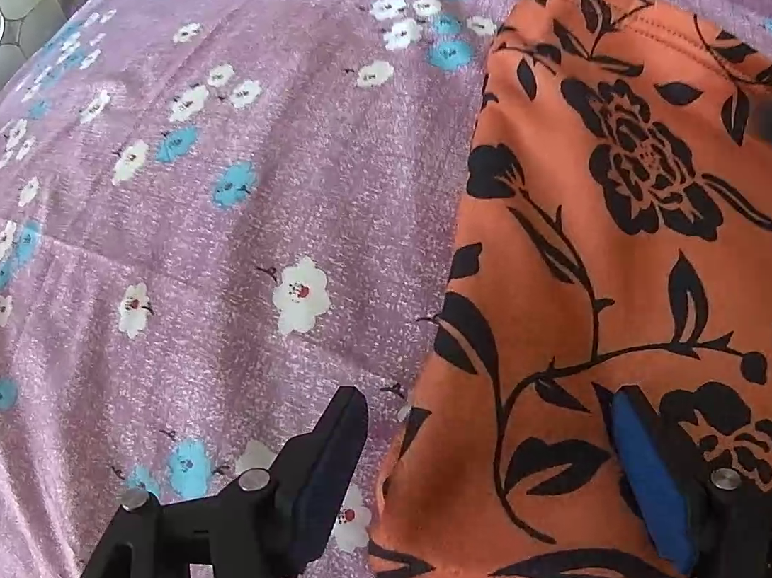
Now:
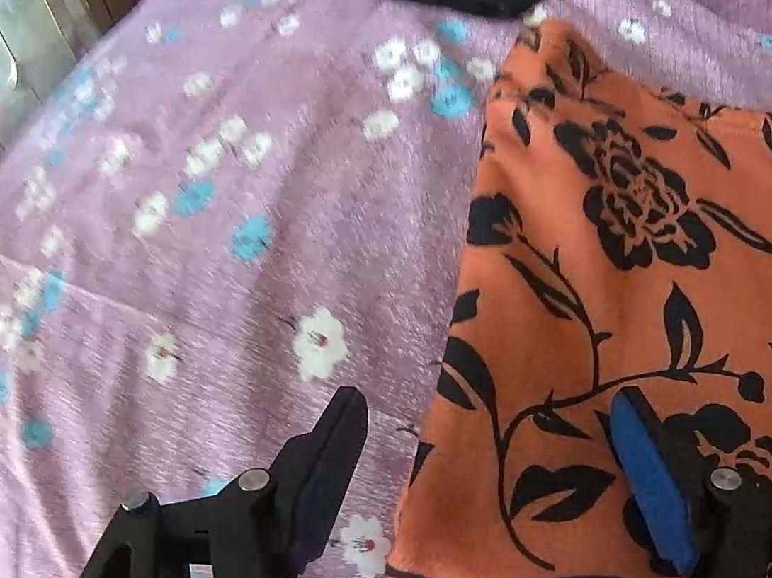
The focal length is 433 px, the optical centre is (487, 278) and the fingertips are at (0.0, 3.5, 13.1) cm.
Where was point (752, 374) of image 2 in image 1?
[755, 354]
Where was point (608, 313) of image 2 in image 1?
[611, 278]
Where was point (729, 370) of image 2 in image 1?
[733, 348]
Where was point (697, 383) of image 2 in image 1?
[700, 358]
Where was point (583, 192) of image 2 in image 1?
[589, 150]
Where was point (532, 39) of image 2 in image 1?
out of view
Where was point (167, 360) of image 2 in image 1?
[139, 312]
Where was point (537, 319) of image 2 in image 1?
[539, 279]
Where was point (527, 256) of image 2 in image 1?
[529, 212]
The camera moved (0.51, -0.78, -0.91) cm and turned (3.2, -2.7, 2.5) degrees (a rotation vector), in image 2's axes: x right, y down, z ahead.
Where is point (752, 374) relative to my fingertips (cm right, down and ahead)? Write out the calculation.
In image 1: (755, 354)
Lens distortion: significant, but it mostly cancels in the depth
With the camera's turn undone = (755, 354) rotated by (-3.2, 2.7, -2.5) degrees = (791, 369)
Parallax in x = 791 - 752 = 39 px
Pixels from centre = 791 - 487 = 304 px
Depth = (focal length * move right - pixels from centre * move ahead) / parallax = (433 * 0.51 - 304 * (-0.91)) / 39 = (220.83 - (-276.64)) / 39 = 497.47 / 39 = 12.8 cm
Right of the camera ~ 9.2 cm
Down from the camera ~ 3.4 cm
From the fingertips = (right, down, depth) - fingertips = (9.2, 3.4, 12.8) - (0.0, 3.5, 13.1) = (9.2, -0.1, -0.3) cm
Between the fingers? no
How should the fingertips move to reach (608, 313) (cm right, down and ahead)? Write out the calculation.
In image 1: (611, 278)
Lens distortion: small
With the camera's turn undone = (611, 278) rotated by (-3.2, 2.7, -2.5) degrees = (634, 296)
Parallax in x = 634 - 608 = 26 px
Pixels from centre = 634 - 487 = 147 px
Depth = (focal length * move right - pixels from centre * move ahead) / parallax = (433 * 0.51 - 147 * (-0.91)) / 26 = (220.83 - (-133.77)) / 26 = 354.6 / 26 = 13.6 cm
Right of the camera = (x - centre x) * depth / focal length = (608 - 487) * 13.6 / 433 = 3.8 cm
Down from the camera = (y - centre y) * depth / focal length = (313 - 278) * 13.6 / 433 = 1.1 cm
From the fingertips = (right, down, depth) - fingertips = (3.8, 1.1, 13.6) - (0.0, 3.5, 13.1) = (3.8, -2.4, 0.5) cm
Between the fingers? no
